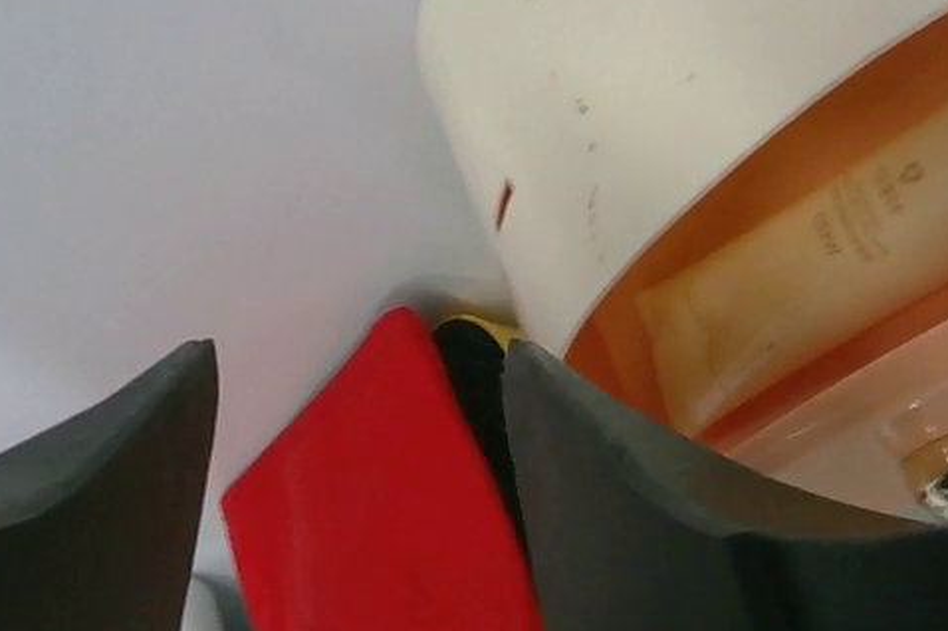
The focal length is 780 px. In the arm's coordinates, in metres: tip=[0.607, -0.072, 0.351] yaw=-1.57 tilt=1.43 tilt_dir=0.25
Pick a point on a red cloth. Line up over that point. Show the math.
Red cloth: at (377, 552)
Spot straight below the gripper: (610, 397)
Offset right in the picture ≈ -0.247 m
Offset up in the picture ≈ -0.023 m
Picture right, in the arm's axes = (cos(yaw), sin(yaw)) = (cos(-1.57), sin(-1.57)) = (0.001, -1.000)
Picture up, in the arm's axes = (-sin(yaw), cos(yaw)) = (1.000, 0.001)
Move = offset right · picture right + offset up · picture up = -0.247 · (0.001, -1.000) + (-0.023) · (1.000, 0.001) = (-0.023, 0.247) m
Goal = tip + move = (0.607, -0.072) + (-0.023, 0.247) = (0.584, 0.175) m
Distance to move = √((-0.023)² + 0.247²) = 0.248 m
Already lined up (within 0.02 m)? 0.248 ≥ 0.02, so no
